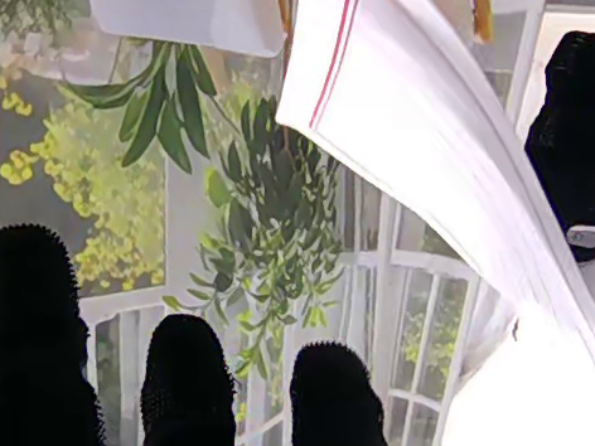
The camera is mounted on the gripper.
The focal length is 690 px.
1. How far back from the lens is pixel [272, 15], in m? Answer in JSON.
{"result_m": 0.755}
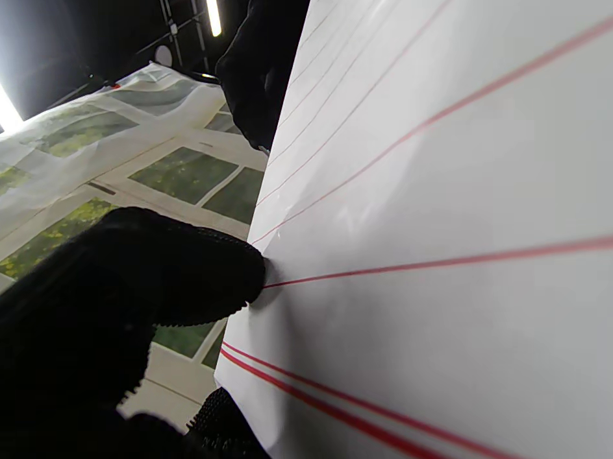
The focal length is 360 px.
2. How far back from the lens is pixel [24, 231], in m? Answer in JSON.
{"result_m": 0.622}
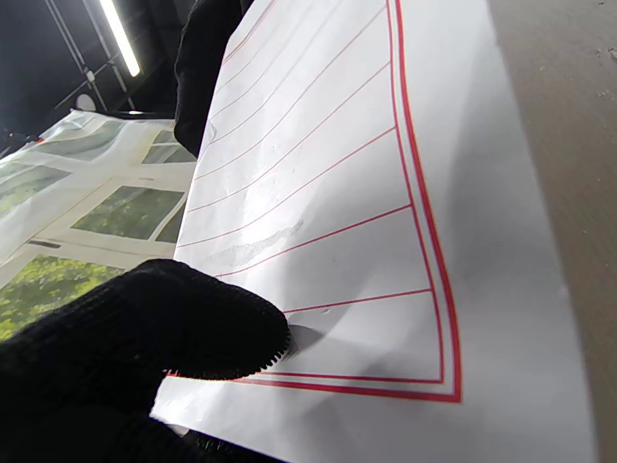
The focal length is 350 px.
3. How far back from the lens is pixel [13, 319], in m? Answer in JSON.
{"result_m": 0.532}
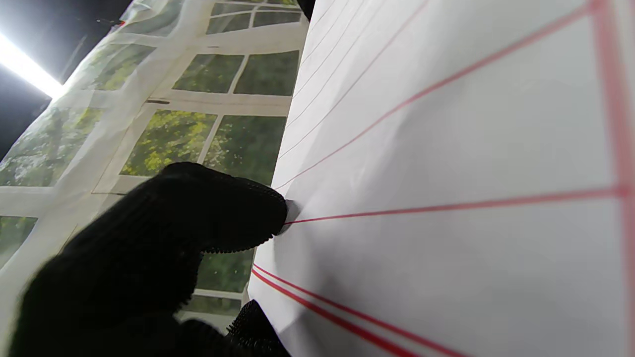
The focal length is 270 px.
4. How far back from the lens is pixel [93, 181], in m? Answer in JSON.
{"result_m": 0.646}
